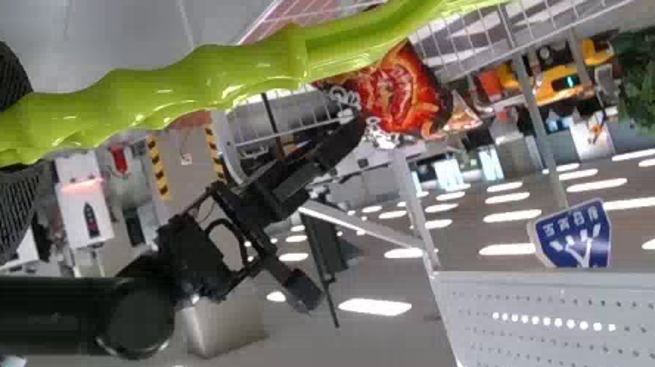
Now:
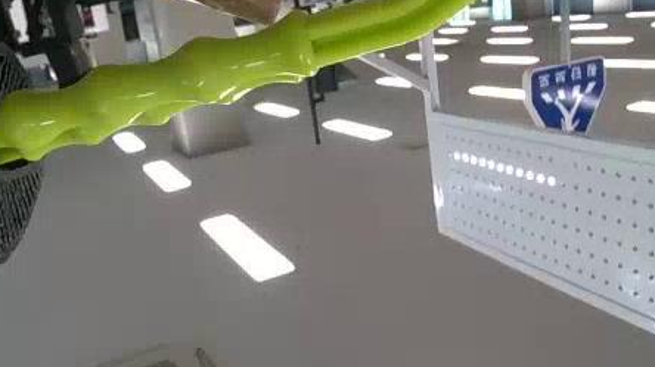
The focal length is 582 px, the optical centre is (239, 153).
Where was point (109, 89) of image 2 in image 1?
moved
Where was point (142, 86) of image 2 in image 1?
moved
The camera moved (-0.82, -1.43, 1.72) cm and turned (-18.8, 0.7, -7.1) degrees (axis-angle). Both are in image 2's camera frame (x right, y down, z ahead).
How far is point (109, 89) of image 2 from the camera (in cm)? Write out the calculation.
In image 1: it moved, so can't triangulate
Depth by eye ≈ 12.8 cm
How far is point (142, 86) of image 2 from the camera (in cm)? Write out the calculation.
In image 1: it moved, so can't triangulate
Depth by eye ≈ 12.8 cm
